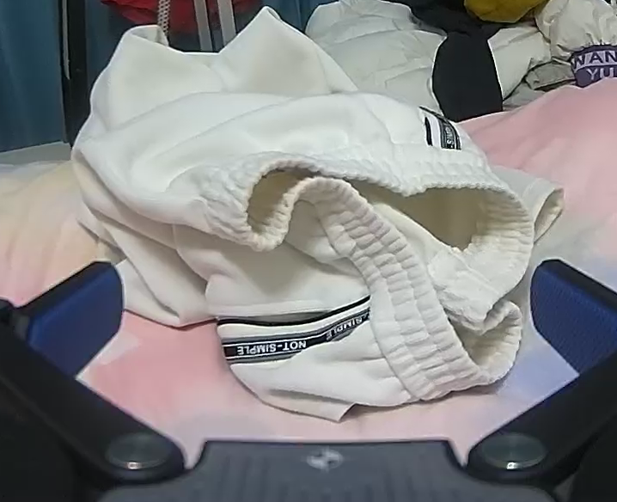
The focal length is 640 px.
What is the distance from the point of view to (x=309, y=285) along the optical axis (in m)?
0.409

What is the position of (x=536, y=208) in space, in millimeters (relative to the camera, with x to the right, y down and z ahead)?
(170, -28, 457)

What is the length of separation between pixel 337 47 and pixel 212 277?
902 millimetres

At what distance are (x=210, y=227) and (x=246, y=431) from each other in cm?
12.4

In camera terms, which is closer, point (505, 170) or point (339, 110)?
point (339, 110)

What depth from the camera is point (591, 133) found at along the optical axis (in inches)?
21.54

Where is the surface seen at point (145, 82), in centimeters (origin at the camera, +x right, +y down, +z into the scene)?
(-14.0, -14.0, 51.9)

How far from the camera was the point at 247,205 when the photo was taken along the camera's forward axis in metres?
0.352

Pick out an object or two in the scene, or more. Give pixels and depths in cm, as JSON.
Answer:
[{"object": "crumpled white garment", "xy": [308, 217], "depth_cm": 38.7}]

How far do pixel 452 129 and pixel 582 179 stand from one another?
0.150 m

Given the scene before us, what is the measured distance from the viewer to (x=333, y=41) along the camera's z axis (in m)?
1.251

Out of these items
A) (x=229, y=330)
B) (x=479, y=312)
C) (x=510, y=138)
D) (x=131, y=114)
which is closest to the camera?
(x=479, y=312)

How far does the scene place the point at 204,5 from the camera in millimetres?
1493

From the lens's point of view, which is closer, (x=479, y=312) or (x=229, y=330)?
(x=479, y=312)

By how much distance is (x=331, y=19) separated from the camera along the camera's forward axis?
1330 mm

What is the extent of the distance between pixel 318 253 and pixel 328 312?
0.039m

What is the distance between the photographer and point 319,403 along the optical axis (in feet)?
1.233

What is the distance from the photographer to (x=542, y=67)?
1.075 metres
